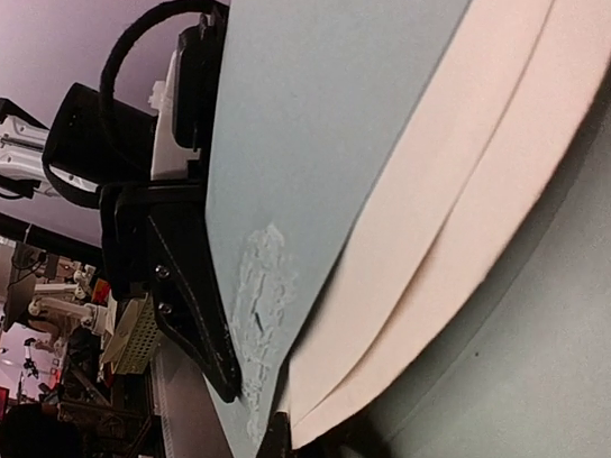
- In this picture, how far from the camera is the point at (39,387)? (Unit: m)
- Seen from the camera, the point at (39,387) lies at a depth of 2.686 m.
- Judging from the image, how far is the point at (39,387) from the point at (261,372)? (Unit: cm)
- The vector from the point at (39,387) to the point at (261,372) has a length of 377.0 cm.
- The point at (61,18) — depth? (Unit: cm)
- Looking through the camera, the point at (61,18) is about 46.3 cm away.
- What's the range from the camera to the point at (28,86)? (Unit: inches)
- Measured from the camera, the point at (28,86) is 19.6 in away.
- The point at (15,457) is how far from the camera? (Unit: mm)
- In this image, the depth of the point at (15,457) is roughly 1585 mm.
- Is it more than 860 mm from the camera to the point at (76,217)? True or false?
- false
